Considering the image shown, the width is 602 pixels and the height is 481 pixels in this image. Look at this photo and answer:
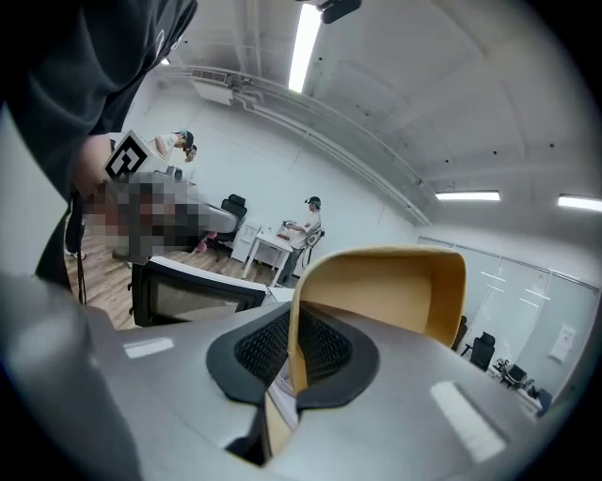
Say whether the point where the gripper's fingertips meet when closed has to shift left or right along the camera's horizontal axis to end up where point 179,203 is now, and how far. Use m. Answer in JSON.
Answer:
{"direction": "left", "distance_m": 0.111}

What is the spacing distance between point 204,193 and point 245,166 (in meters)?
1.02

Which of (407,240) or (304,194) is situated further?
(407,240)

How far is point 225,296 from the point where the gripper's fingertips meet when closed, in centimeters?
29.9

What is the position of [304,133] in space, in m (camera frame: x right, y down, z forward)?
(0.056, -1.979, 2.339)

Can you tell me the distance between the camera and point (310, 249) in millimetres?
2441

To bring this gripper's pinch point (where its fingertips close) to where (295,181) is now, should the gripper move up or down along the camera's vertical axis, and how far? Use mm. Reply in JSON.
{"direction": "up", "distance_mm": 1226}

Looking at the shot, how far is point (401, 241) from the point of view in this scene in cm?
354.6

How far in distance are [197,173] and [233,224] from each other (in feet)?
11.09

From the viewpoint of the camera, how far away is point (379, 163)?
283.8 cm

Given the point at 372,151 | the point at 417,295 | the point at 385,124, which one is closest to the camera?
the point at 417,295

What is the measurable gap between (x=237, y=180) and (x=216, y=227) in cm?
299.7

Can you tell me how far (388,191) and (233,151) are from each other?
3489 mm

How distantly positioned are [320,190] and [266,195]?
1.16m

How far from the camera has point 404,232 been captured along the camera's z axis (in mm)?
3536

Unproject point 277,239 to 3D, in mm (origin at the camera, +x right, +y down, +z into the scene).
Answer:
(-448, 35, 2564)

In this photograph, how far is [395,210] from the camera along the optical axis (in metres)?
3.40

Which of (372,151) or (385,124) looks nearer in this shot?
(385,124)

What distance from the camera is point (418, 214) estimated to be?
10.117 feet

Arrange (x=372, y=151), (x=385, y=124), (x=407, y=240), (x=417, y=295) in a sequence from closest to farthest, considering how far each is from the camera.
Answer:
(x=417, y=295)
(x=385, y=124)
(x=372, y=151)
(x=407, y=240)

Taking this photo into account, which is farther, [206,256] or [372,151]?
[372,151]

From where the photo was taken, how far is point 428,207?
3.26m

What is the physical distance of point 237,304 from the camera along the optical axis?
1.120 feet

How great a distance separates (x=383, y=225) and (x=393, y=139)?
7.025ft

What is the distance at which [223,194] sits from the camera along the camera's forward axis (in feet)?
8.62

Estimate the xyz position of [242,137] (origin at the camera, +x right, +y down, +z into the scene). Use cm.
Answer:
(-124.6, -210.5, 248.1)

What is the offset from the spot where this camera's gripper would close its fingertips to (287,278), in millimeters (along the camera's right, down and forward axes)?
(-243, 688, 2343)
